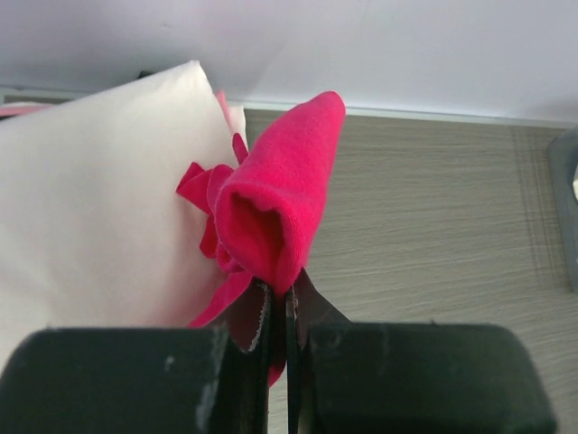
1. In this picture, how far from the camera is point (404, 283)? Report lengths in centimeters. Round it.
It's 47 centimetres away.
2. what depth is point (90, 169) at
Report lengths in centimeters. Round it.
Point (90, 169) sits about 29 centimetres away.
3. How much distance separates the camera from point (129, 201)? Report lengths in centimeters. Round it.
30 centimetres or so.
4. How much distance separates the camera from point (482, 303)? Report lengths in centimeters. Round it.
The camera is 50 centimetres from point (482, 303).
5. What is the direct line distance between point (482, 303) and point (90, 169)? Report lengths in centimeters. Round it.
About 51 centimetres apart.
